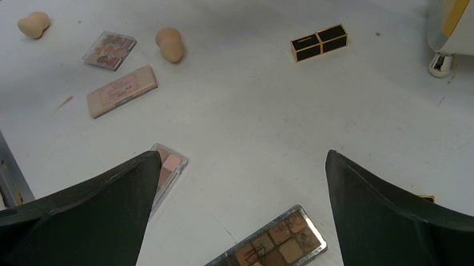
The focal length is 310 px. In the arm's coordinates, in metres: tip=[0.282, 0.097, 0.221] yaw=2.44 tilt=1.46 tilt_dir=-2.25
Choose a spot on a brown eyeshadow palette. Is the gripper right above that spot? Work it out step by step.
Brown eyeshadow palette: at (260, 258)
Going straight down, the gripper lands at: (285, 245)
Error right in the picture ~ -0.026 m
Error up in the picture ~ -0.011 m
Picture right, in the arm's axes = (cos(yaw), sin(yaw)) = (cos(2.44), sin(2.44)) = (-0.764, 0.645)
Picture up, in the arm's axes = (-sin(yaw), cos(yaw)) = (-0.645, -0.764)
Move = error right * picture right + error up * picture up = -0.026 * (-0.764, 0.645) + (-0.011) * (-0.645, -0.764) = (0.027, -0.008) m
New position = tip + move = (0.282, 0.097) + (0.027, -0.008) = (0.309, 0.089) m
Distance to move = sqrt(0.027**2 + (-0.008)**2) = 0.028 m
Lined up (within 0.02 m)? 0.028 >= 0.02, so no
